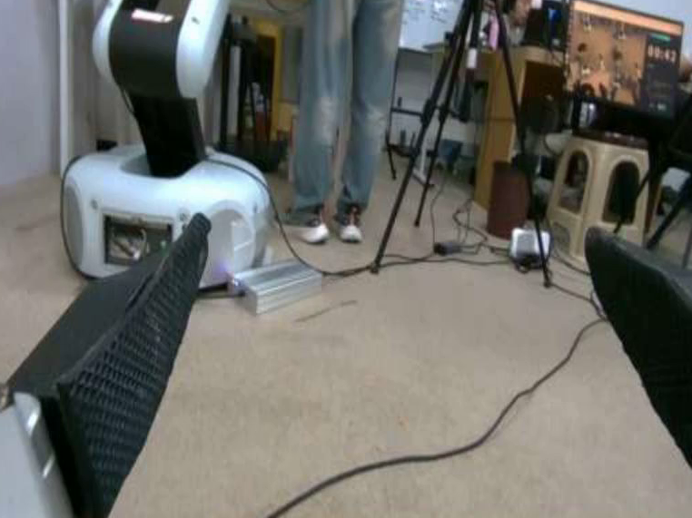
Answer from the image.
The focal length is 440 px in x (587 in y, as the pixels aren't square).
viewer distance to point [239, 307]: 1.12m.
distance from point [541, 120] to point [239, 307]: 1.83m.
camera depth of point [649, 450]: 0.83m.
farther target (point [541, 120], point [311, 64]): Point [541, 120].
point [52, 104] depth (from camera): 1.81m.
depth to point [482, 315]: 1.26m.
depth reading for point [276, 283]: 1.15m.
